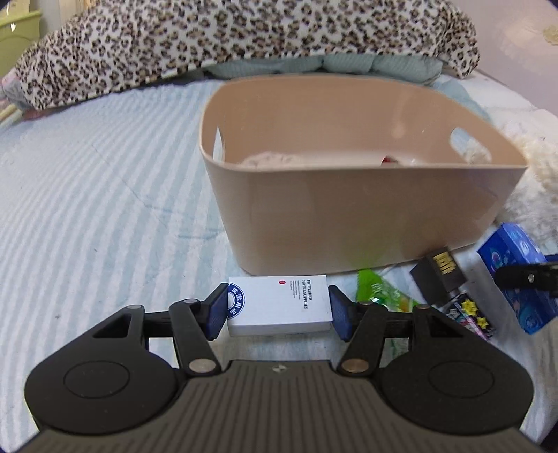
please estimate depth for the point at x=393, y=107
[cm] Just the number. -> 30.0
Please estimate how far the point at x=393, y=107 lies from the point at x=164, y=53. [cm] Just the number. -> 52.2
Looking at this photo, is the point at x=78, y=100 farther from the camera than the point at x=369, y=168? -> Yes
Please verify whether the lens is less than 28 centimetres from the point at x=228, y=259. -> Yes
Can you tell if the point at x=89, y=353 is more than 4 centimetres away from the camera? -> Yes
